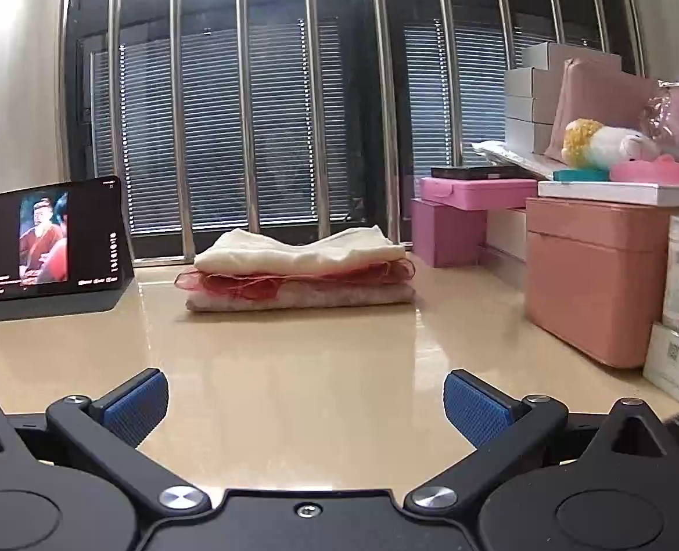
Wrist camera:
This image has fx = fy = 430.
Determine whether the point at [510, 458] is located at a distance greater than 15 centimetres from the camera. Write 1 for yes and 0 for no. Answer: 0
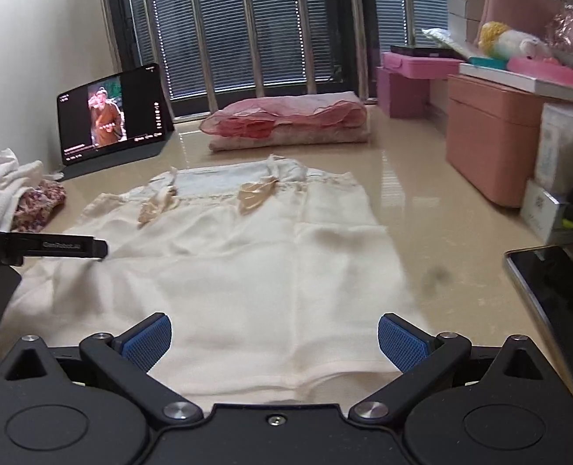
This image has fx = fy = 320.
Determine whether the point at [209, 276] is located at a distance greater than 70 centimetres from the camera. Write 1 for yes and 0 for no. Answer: 0
